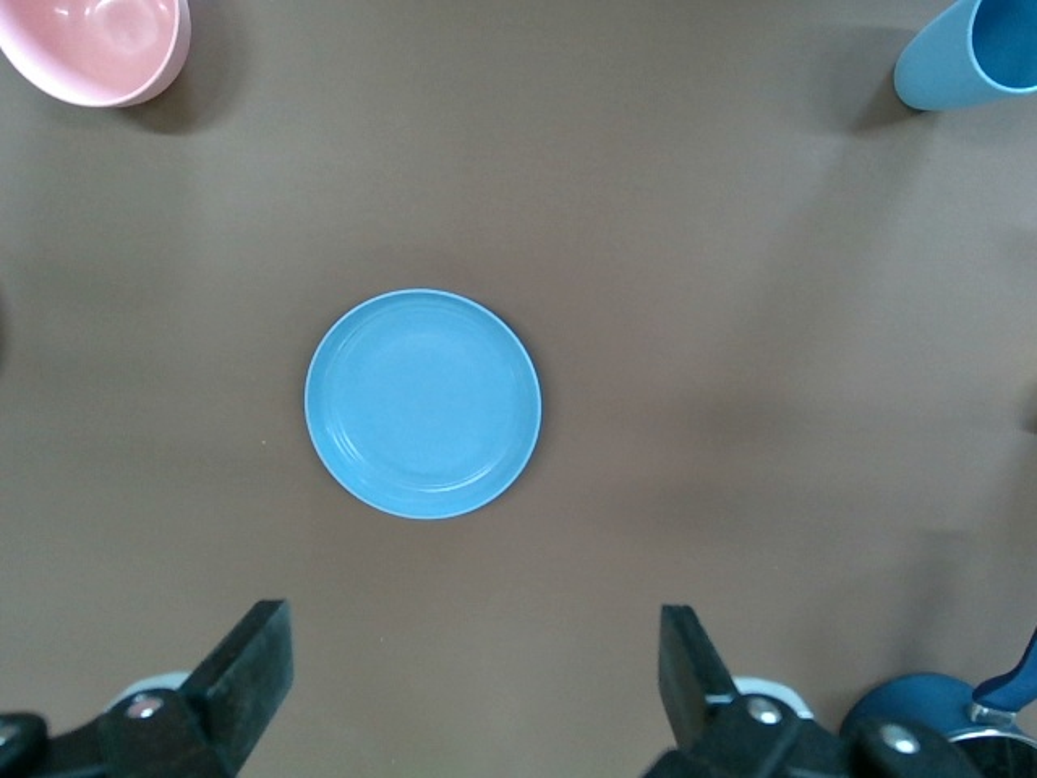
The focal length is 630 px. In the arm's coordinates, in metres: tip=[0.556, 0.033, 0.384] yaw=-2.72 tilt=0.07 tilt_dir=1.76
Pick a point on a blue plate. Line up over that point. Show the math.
Blue plate: pixel (423, 389)
Spot straight below the gripper: (512, 378)
Error right in the image ≈ -0.077 m
Error up in the image ≈ -0.010 m
Image right, in the arm's axes = (cos(yaw), sin(yaw)) = (cos(-2.72), sin(-2.72)) = (-0.912, -0.409)
Image up, in the arm's axes = (-sin(yaw), cos(yaw)) = (0.409, -0.912)
Move = error right × image right + error up × image up = -0.077 × (-0.912, -0.409) + (-0.010) × (0.409, -0.912) = (0.066, 0.041) m
Target = tip + move = (0.556, 0.033) + (0.066, 0.041) = (0.622, 0.074) m
Distance to move = √(0.066² + 0.041²) = 0.078 m
Lined up to begin with (within 0.02 m)? 0.078 ≥ 0.02, so no
